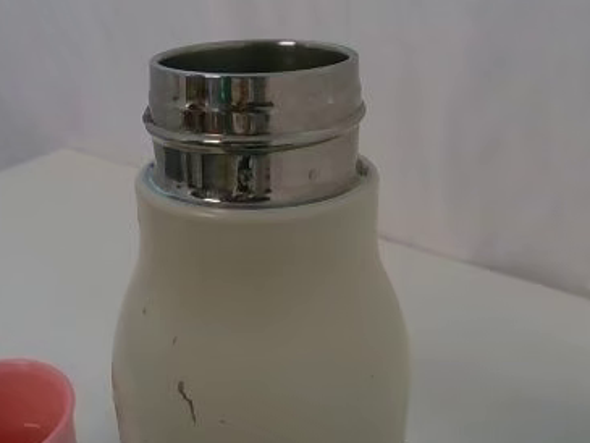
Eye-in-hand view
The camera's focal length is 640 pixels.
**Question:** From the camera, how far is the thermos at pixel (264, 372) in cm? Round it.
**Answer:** Approximately 11 cm.

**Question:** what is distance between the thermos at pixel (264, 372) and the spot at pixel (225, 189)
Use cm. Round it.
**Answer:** Estimated: 3 cm.

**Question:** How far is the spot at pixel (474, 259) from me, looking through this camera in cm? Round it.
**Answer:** It's roughly 49 cm from the lens.

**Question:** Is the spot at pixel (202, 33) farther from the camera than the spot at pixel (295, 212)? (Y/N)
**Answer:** Y

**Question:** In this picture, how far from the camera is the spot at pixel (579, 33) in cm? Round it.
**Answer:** 39 cm from the camera.

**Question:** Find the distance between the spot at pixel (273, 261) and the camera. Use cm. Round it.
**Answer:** It's roughly 11 cm from the lens.

